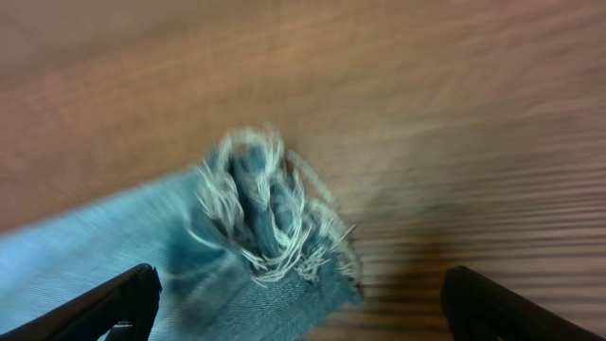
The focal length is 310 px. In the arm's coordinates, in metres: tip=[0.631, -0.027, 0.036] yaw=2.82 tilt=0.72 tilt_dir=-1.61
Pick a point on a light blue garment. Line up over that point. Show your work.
Light blue garment: pixel (77, 249)
Where the gripper would land: (317, 274)
Gap right in the picture ≈ -0.127 m
Gap up in the picture ≈ 0.008 m
Picture right, in the arm's axes = (cos(yaw), sin(yaw)) = (cos(2.82), sin(2.82)) = (-0.949, 0.316)
Picture up, in the arm's axes = (-sin(yaw), cos(yaw)) = (-0.316, -0.949)
Move = gap right × picture right + gap up × picture up = -0.127 × (-0.949, 0.316) + 0.008 × (-0.316, -0.949) = (0.118, -0.048) m
New position = tip + move = (0.631, -0.027) + (0.118, -0.048) = (0.749, -0.075) m
Length of the move = √(0.118² + (-0.048)²) = 0.127 m
Lined up already (within 0.02 m)? 0.127 ≥ 0.02, so no
